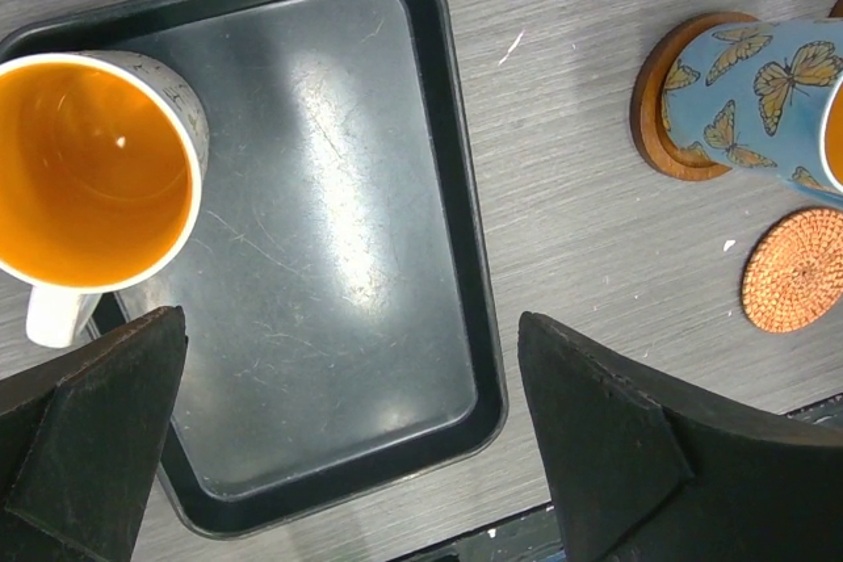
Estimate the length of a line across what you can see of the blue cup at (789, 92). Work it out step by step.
True span ≈ 8.5 cm
Edge pixels: (789, 21), (789, 184)
Span in pixels = 184 - 21 = 163 px
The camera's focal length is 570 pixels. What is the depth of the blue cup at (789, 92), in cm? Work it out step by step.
Distance from the camera = focal length × true span / span in pixels = 570 × 8.5 / 163 = 29.7 cm
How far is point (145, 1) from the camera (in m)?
0.274
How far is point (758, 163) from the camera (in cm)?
31.1
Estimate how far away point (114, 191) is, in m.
0.312
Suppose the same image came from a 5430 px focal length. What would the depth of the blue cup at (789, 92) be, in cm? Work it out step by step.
Distance from the camera = focal length × true span / span in pixels = 5430 × 8.5 / 163 = 283.2 cm
